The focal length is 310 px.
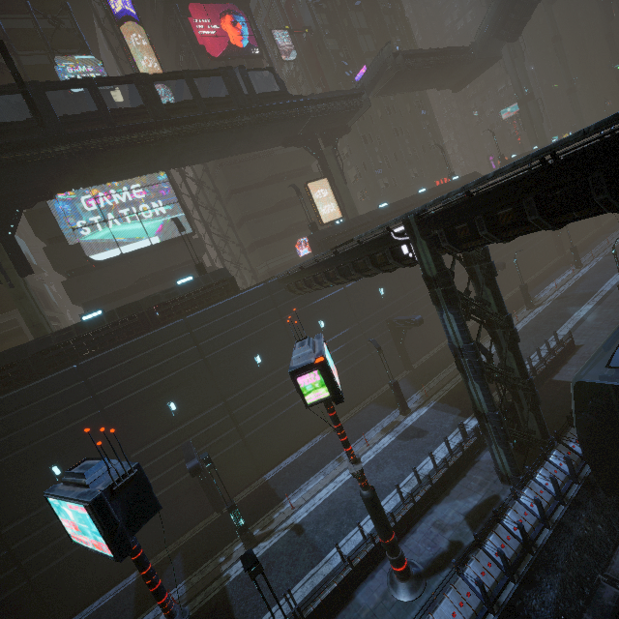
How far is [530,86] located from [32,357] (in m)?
66.2

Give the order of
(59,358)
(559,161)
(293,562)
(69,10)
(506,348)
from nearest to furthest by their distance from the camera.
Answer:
1. (559,161)
2. (506,348)
3. (293,562)
4. (59,358)
5. (69,10)

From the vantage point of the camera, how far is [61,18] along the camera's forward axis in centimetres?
2775

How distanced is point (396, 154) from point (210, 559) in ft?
153

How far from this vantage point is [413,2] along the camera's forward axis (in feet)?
229

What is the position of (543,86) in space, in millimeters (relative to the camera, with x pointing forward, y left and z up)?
(60594, -45729, 43646)

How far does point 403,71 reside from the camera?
30672 millimetres

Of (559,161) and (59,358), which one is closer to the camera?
(559,161)

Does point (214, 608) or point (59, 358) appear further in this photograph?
point (59, 358)

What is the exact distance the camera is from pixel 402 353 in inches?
1061

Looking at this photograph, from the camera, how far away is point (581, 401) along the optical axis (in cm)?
1063

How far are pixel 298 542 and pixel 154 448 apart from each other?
974 cm

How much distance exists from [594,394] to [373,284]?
1764 cm

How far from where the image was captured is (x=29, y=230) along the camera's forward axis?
6144cm

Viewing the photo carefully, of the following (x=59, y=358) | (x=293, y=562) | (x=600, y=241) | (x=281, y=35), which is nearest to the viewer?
(x=293, y=562)

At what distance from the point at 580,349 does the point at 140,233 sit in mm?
35029

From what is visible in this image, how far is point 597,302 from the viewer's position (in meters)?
24.9

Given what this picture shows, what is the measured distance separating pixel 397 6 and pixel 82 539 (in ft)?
219

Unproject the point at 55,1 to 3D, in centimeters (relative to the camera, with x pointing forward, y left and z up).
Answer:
(2741, 2248, 2728)

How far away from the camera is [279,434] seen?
865 inches

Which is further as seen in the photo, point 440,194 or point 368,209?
point 368,209

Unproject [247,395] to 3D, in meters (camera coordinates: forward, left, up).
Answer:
(20.92, 4.22, -5.79)

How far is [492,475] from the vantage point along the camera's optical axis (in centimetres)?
1390
